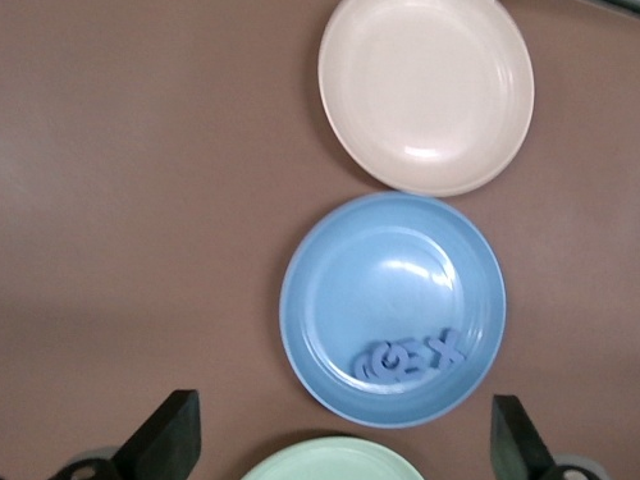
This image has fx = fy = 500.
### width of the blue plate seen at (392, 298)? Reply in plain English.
Best guess: 196 mm.

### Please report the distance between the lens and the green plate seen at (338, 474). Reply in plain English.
Approximately 423 mm.

